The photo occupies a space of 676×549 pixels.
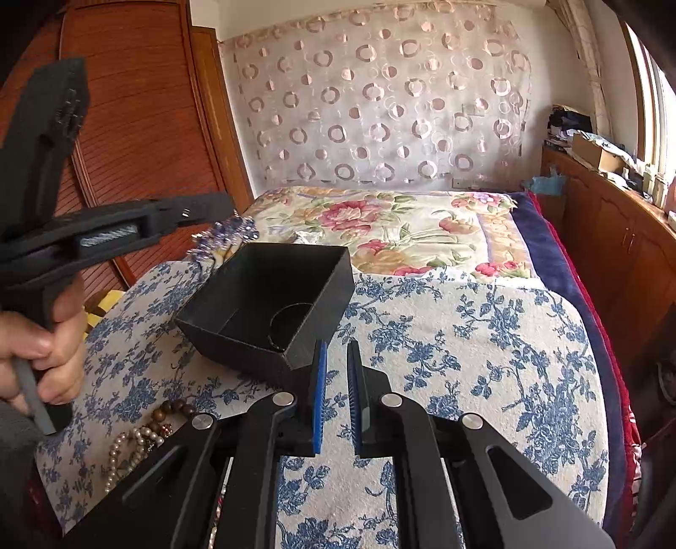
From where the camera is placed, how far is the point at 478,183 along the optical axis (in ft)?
5.41

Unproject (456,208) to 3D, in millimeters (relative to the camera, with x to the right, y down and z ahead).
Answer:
(523, -336, 1024)

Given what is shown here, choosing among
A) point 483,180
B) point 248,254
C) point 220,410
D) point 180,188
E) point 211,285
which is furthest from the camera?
point 483,180

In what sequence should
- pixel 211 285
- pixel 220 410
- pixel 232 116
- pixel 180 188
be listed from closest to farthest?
pixel 220 410
pixel 211 285
pixel 180 188
pixel 232 116

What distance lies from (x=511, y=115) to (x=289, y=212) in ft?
5.54

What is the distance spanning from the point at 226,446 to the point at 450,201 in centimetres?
122.5

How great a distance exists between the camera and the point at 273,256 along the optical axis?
0.28 m

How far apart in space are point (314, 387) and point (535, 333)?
0.22m

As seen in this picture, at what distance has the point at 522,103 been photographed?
1129mm

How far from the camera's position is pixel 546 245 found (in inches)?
28.27

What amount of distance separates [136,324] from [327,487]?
0.34 metres

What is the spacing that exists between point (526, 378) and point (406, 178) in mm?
1954

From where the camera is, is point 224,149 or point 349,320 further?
point 224,149

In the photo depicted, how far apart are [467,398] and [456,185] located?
6.515ft

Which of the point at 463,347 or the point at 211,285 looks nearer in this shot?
the point at 463,347

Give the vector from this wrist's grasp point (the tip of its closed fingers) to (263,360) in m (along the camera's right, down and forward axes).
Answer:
(-0.052, 0.016, 0.042)

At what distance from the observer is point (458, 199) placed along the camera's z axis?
3.502 ft

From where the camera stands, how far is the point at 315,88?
1542mm

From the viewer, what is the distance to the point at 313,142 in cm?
184.9

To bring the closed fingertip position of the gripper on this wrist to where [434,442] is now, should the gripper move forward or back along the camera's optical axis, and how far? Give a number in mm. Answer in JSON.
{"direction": "back", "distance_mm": 70}

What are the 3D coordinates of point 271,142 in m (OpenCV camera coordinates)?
(-0.550, -1.205, 1.927)

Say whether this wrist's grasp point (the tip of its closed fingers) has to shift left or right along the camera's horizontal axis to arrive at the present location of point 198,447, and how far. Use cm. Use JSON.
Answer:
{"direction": "left", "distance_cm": 3.9}

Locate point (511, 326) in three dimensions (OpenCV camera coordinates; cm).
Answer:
(16.4, 3.9, 20.3)

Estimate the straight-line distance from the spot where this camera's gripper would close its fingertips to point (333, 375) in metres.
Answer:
0.08

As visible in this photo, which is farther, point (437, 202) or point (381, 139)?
point (381, 139)

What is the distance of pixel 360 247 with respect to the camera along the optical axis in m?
0.88

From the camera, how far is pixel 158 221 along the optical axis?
0.09 metres
